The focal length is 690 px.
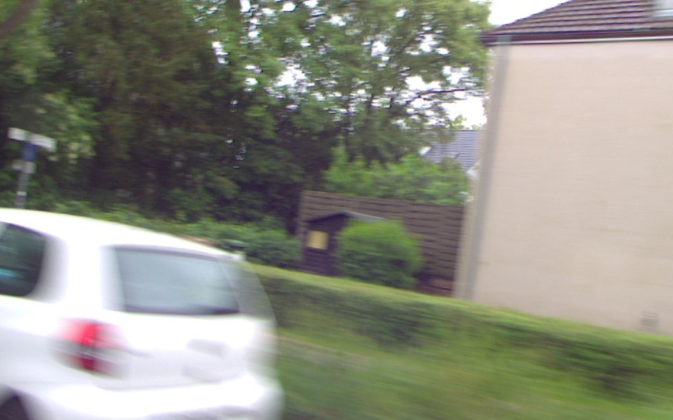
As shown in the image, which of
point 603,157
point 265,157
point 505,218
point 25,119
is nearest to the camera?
point 603,157

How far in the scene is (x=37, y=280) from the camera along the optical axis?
3.89 metres

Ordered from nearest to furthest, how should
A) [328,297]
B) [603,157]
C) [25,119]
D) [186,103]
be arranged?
1. [328,297]
2. [603,157]
3. [25,119]
4. [186,103]

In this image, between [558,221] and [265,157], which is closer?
[558,221]

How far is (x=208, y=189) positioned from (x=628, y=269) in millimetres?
14946

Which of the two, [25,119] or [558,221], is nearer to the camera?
[558,221]

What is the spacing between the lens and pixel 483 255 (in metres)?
14.8

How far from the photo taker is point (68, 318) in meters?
3.47

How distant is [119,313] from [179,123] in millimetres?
18453

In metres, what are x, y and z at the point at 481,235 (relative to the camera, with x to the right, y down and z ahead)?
(3.19, 0.55, 14.85)

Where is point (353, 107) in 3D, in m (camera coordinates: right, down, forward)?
(0.80, -4.45, 31.60)

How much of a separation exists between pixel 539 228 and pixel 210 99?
12.0 metres

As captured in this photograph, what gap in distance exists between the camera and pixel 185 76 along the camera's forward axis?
70.1ft

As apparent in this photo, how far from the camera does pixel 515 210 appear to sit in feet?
47.5

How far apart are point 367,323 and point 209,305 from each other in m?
5.87

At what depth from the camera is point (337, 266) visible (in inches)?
666

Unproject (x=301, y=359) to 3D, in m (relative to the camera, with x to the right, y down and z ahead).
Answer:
(-0.31, 1.32, 6.25)

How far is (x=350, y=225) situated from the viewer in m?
15.3

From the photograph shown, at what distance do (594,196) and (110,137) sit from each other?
42.1ft

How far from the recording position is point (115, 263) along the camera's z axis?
12.5 ft

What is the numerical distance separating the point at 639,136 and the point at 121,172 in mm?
14181

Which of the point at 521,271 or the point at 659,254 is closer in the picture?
the point at 659,254

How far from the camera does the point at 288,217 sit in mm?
28828
